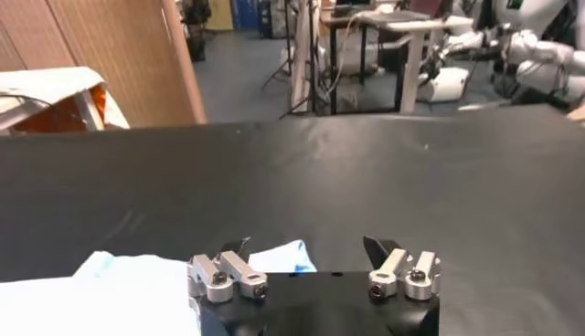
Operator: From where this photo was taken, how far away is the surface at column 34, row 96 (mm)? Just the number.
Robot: 880
